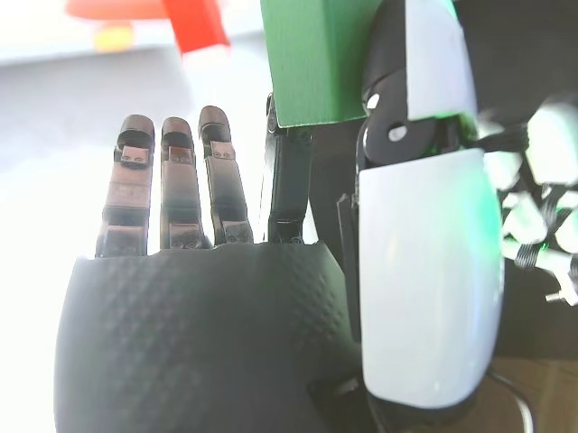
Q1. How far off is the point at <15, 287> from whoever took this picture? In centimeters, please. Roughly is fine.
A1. about 35 centimeters

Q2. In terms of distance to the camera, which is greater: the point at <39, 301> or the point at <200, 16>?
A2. the point at <39, 301>

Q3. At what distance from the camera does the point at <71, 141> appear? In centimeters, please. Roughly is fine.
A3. about 38 centimeters

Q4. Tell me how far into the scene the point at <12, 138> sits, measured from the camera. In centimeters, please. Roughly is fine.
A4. about 33 centimeters

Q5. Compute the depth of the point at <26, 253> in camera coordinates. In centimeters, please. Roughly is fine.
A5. about 36 centimeters

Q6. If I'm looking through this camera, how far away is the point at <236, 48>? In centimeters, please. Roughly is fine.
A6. about 52 centimeters

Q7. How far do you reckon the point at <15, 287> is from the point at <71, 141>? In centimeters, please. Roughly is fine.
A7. about 20 centimeters

